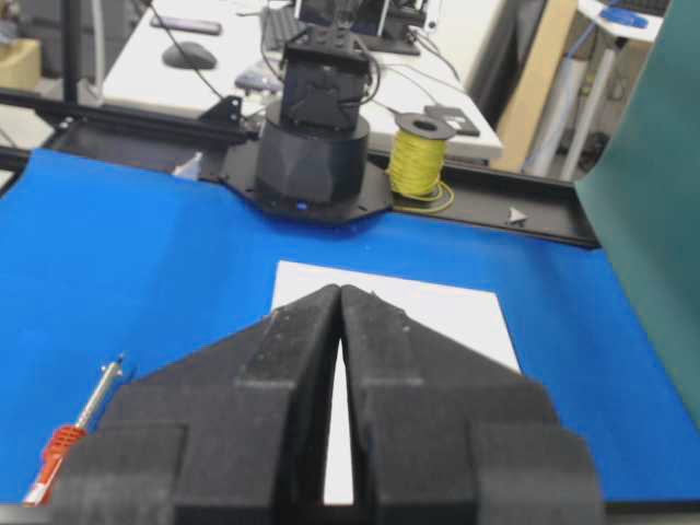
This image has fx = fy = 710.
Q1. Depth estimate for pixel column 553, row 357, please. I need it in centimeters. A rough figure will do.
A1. 61 cm

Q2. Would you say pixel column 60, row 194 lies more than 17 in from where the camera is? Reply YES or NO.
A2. YES

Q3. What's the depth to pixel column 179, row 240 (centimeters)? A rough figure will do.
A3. 68 cm

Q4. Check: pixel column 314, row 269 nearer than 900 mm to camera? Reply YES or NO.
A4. YES

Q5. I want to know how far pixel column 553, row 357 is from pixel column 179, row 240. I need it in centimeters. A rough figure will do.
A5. 36 cm

